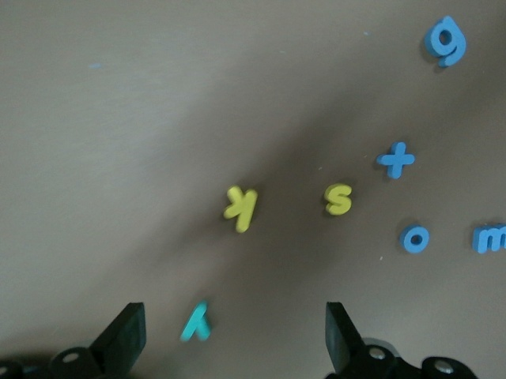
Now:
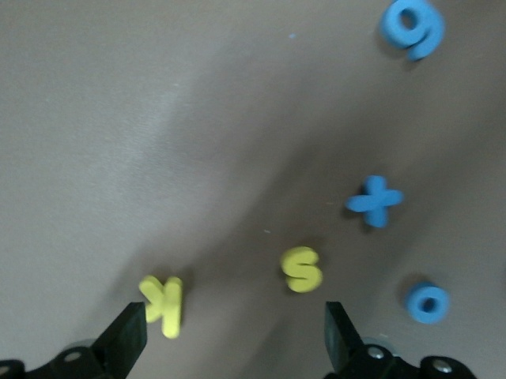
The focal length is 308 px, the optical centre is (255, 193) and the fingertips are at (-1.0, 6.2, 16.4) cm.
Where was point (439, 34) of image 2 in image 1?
[462, 51]
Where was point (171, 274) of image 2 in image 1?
[250, 187]
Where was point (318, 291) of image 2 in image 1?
[345, 217]
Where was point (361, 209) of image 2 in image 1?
[386, 163]
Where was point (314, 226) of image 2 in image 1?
[352, 170]
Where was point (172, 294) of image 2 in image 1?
[249, 200]
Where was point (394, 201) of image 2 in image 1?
[409, 162]
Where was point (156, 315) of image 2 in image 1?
[237, 213]
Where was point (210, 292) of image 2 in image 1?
[273, 204]
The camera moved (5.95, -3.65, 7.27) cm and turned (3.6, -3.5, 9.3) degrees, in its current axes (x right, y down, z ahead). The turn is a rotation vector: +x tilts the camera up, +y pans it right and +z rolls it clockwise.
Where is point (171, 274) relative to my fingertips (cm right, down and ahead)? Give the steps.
Same point in image 1: (250, 187)
Lens distortion: small
Corrected for the turn = (250, 187) rotated by (-3.6, 3.5, -9.3) degrees = (269, 206)
Parallax in x = 269 - 171 = 98 px
Pixels from centre = 269 - 255 = 14 px
Depth = (focal length * move right - pixels from centre * move ahead) / parallax = (308 * 5.95 - 14 * 7.27) / 98 = (1832.6 - 101.78) / 98 = 1730.82 / 98 = 17.7 cm
Right of the camera = (x - centre x) * depth / focal length = (171 - 255) * 17.7 / 308 = -4.8 cm
Down from the camera = (y - centre y) * depth / focal length = (274 - 193) * 17.7 / 308 = 4.7 cm
From the fingertips = (right, down, depth) - fingertips = (-4.8, 4.7, 17.7) - (-1.0, 6.2, 16.4) = (-3.8, -1.5, 1.3) cm
Between the fingers? maybe
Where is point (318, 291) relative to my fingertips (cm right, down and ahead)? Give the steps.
Same point in image 1: (345, 217)
Lens distortion: small
Corrected for the turn = (345, 217) rotated by (-3.6, 3.5, -9.3) degrees = (371, 220)
Parallax in y = 220 - 291 = -71 px
Pixels from centre = 220 - 193 = 27 px
Depth = (focal length * move down - pixels from centre * move ahead) / parallax = (308 * (-3.65) - 27 * 7.27) / (-71) = (-1124.2 - 196.29) / (-71) = -1320.49 / (-71) = 18.6 cm
Right of the camera = (x - centre x) * depth / focal length = (318 - 255) * 18.6 / 308 = 3.8 cm
Down from the camera = (y - centre y) * depth / focal length = (291 - 193) * 18.6 / 308 = 5.9 cm
From the fingertips = (right, down, depth) - fingertips = (3.8, 5.9, 18.6) - (-1.0, 6.2, 16.4) = (4.8, -0.3, 2.2) cm
Between the fingers? no
